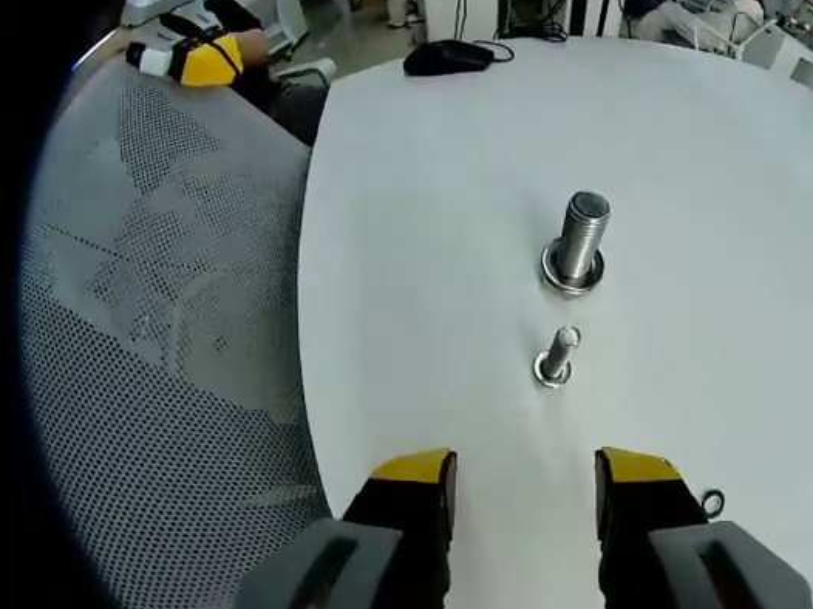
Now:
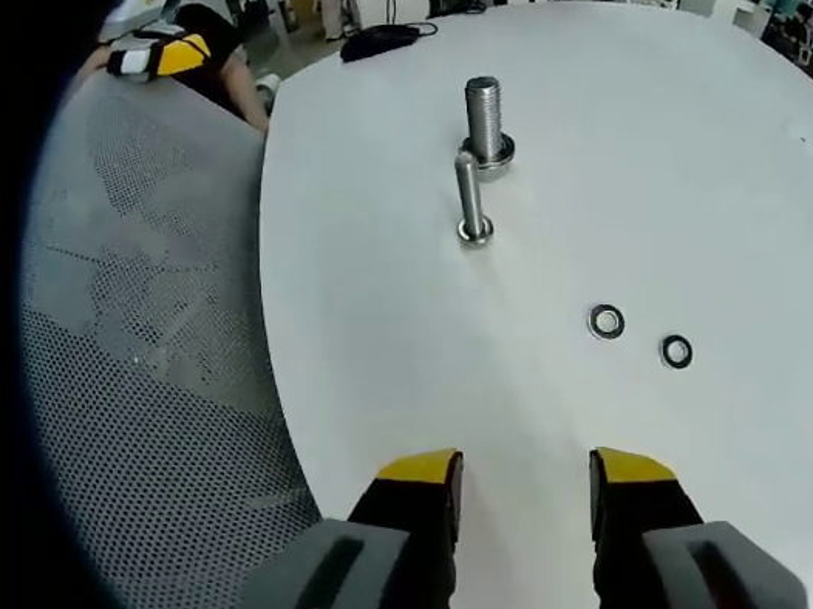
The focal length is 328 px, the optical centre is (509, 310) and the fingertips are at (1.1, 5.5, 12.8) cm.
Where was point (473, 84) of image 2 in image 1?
[581, 207]
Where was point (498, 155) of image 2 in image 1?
[585, 277]
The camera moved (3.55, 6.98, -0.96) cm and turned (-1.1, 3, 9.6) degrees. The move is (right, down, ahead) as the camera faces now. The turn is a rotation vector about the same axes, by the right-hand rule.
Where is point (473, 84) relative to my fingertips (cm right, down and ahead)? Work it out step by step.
Match in image 1: (581, 207)
Lens distortion: too large to triangulate
Estimated depth ≈ 14.6 cm
Right of the camera ≈ -1.9 cm
Down from the camera ≈ -12.3 cm
From the fingertips = (right, down, depth) - fingertips = (-1.9, -12.3, 14.6) - (1.1, 5.5, 12.8) = (-3.0, -17.8, 1.8) cm
Between the fingers? no
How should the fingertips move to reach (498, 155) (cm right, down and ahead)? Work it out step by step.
Match in image 1: (585, 277)
Lens distortion: too large to triangulate
Estimated depth ≈ 19.1 cm
Right of the camera ≈ -0.7 cm
Down from the camera ≈ -9.9 cm
From the fingertips = (right, down, depth) - fingertips = (-0.7, -9.9, 19.1) - (1.1, 5.5, 12.8) = (-1.8, -15.4, 6.3) cm
Between the fingers? no
